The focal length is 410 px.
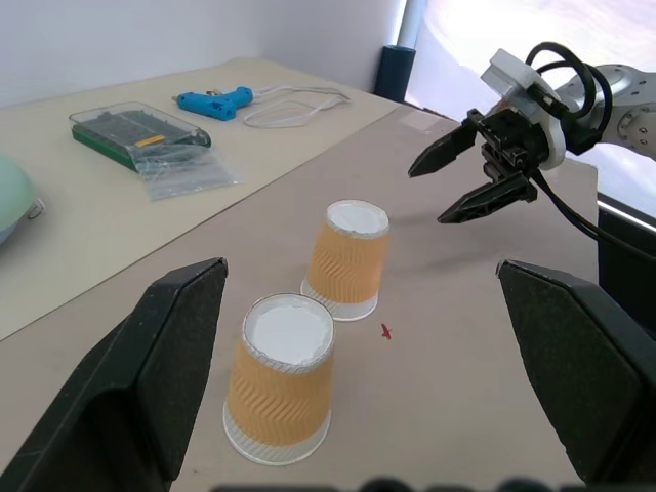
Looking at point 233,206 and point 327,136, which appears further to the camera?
point 327,136

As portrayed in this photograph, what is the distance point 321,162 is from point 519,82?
0.312 meters

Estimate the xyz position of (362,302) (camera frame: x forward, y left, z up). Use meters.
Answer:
(0.335, -0.028, -0.048)

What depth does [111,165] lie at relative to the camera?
1.600ft

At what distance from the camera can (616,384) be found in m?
0.063

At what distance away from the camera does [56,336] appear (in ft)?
0.940

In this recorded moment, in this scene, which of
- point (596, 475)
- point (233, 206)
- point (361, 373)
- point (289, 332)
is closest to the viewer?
point (596, 475)

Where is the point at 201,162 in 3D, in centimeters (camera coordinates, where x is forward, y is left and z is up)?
(51.3, 16.1, 10.4)

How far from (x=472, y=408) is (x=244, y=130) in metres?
0.512

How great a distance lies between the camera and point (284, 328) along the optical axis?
212 mm

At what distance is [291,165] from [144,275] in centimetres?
27.5

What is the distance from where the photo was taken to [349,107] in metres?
0.810

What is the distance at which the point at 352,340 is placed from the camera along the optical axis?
0.322 meters

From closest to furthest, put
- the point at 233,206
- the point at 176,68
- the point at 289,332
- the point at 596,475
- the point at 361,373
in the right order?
the point at 596,475, the point at 289,332, the point at 361,373, the point at 233,206, the point at 176,68

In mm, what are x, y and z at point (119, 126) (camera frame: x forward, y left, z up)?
(524, 272, 154)

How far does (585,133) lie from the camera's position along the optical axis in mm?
359

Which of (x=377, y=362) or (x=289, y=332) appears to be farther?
(x=377, y=362)

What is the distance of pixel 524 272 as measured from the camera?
9.1 cm

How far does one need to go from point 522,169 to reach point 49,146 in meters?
0.548

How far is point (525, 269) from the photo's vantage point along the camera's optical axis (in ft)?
0.299

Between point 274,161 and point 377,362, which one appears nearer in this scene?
point 377,362

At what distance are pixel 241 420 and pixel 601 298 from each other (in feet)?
0.646

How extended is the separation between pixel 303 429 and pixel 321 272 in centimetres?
12.7
